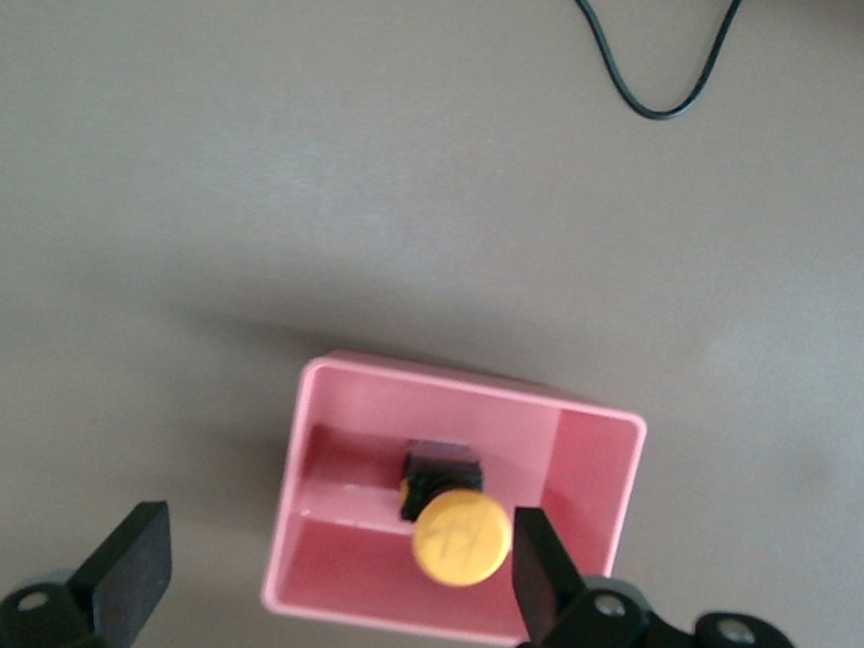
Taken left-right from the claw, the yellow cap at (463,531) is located 1.7 inches to the right.
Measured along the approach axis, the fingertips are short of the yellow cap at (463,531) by 2.5 inches.
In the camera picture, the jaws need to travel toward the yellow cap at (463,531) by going down.
